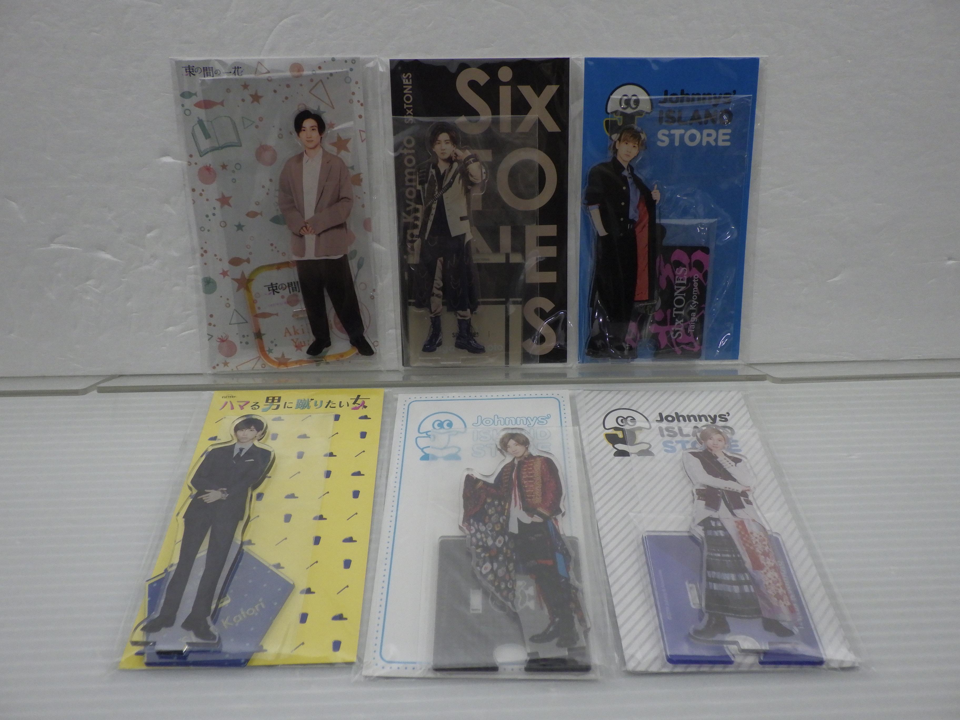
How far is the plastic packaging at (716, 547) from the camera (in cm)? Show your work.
Endpoints: (716, 390), (716, 672)
Real span ≈ 17.3 cm
Span in pixels = 672 − 390 = 282 px
Focal length ≈ 780 px
Distance = focal length × real span / span in pixels = 780 × 17.3 / 282 = 47.9 cm
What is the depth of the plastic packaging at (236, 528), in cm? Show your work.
Endpoints: (255, 389), (255, 665)
Real span ≈ 16.9 cm
Span in pixels = 665 − 389 = 276 px
Distance = focal length × real span / span in pixels = 780 × 16.9 / 276 = 47.8 cm
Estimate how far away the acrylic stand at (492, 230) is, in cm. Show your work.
Endpoints: (480, 60), (480, 366)
Real span ≈ 21.5 cm
Span in pixels = 366 − 60 = 306 px
Distance = focal length × real span / span in pixels = 780 × 21.5 / 306 = 54.8 cm
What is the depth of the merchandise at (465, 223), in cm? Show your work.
Endpoints: (478, 59), (482, 366)
Real span ≈ 21.6 cm
Span in pixels = √((482 − 478)² + (366 − 59)²) = 307 px
Distance = focal length × real span / span in pixels = 780 × 21.6 / 307 = 54.9 cm
